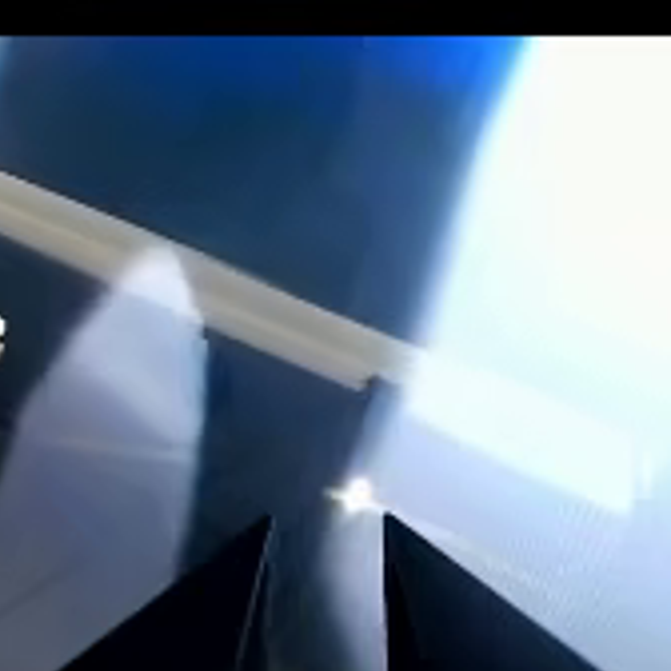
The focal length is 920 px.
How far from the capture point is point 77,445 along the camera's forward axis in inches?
12.82

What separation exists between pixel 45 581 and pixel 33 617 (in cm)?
2.2

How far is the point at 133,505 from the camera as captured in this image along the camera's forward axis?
1.072 ft

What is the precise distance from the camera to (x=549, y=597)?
11.09 inches

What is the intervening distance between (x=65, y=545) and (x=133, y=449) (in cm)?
5.9

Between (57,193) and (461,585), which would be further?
(57,193)

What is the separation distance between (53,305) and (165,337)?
0.042 meters

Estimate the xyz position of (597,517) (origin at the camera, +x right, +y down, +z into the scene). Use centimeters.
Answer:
(7.7, 5.3, 26.7)

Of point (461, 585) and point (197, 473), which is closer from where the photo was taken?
point (461, 585)

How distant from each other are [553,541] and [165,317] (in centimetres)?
14.0

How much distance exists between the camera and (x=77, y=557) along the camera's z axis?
1.132 feet

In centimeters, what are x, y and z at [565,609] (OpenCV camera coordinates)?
(7.2, 8.5, 28.1)

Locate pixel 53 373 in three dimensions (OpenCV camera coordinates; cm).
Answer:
(-9.9, 1.3, 31.8)

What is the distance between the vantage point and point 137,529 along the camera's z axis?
0.330 metres

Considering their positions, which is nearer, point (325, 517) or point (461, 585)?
point (461, 585)

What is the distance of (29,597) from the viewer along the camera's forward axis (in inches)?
14.26

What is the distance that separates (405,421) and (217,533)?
0.283ft

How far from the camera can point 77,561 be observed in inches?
13.62

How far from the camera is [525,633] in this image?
0.141 m

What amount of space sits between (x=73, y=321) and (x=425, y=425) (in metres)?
0.123

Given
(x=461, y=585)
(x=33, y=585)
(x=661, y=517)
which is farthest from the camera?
(x=33, y=585)

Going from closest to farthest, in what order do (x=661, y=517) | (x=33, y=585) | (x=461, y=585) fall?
(x=461, y=585)
(x=661, y=517)
(x=33, y=585)

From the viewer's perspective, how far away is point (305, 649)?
0.324m
